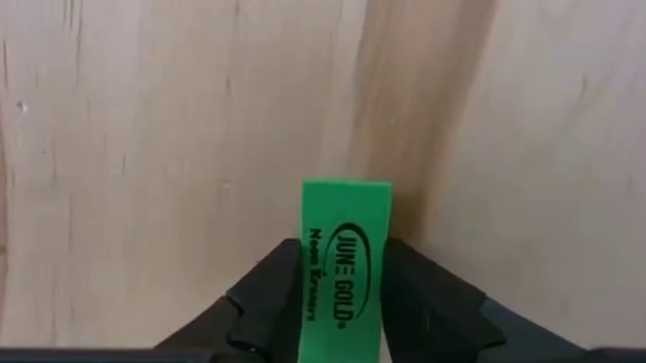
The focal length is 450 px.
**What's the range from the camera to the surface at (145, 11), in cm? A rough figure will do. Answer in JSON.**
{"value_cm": 9}

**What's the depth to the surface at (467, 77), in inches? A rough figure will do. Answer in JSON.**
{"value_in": 4}

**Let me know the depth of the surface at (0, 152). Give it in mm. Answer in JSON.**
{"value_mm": 95}

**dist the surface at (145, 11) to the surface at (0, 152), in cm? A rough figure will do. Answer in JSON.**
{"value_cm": 4}

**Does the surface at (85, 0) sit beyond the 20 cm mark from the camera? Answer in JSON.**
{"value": false}

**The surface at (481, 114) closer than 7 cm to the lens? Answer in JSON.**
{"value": false}

